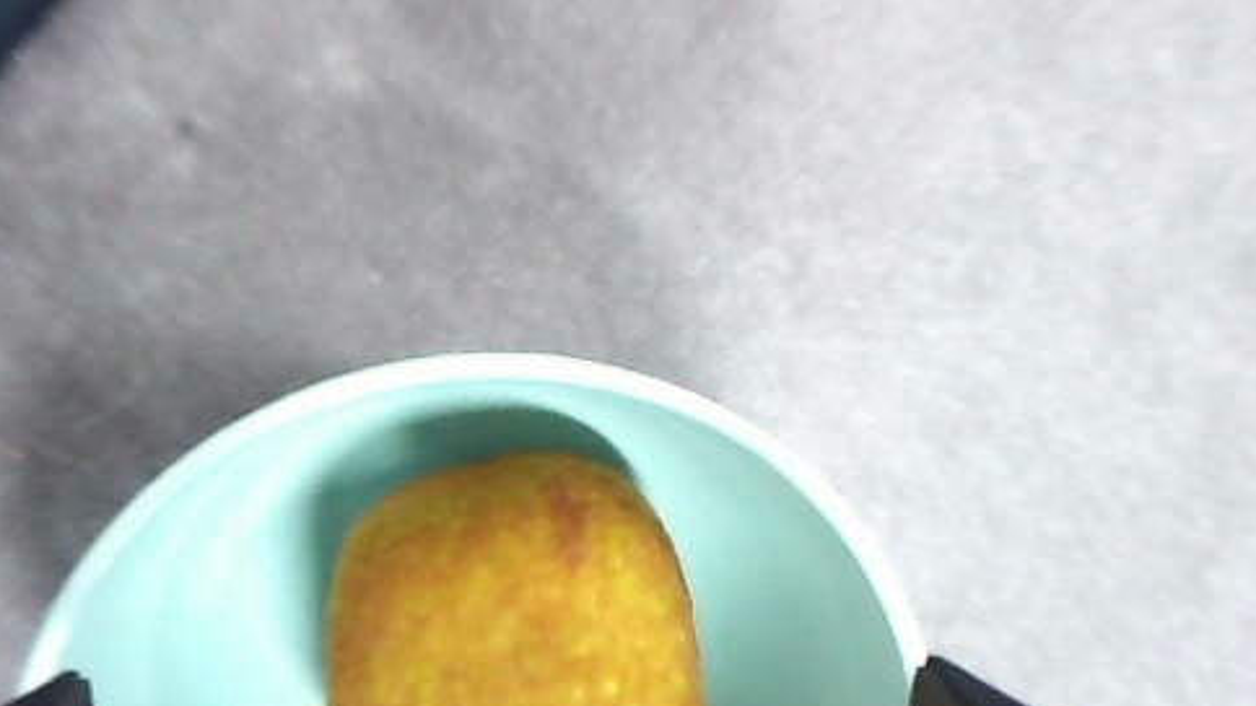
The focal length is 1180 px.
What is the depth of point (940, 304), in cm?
20.1
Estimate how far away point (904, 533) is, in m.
0.21
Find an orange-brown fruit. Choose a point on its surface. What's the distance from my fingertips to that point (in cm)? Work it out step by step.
Where the fingertips would meet: pixel (517, 697), depth ≈ 12.3 cm
Orange-brown fruit: pixel (515, 681), depth ≈ 16.0 cm
Forward = object depth - fingertip depth = 16.0 - 12.3 = 3.7 cm
Right of the fingertips ≈ 0.0 cm
Down from the fingertips ≈ 0.7 cm
Straight-line distance = sqrt(forward^2 + right^2 + down^2) = sqrt(3.7^2 + 0.0^2 + 0.7^2) = 3.8 cm
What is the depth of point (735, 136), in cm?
19.1
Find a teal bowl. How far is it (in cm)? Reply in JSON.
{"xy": [206, 650], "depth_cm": 18.7}
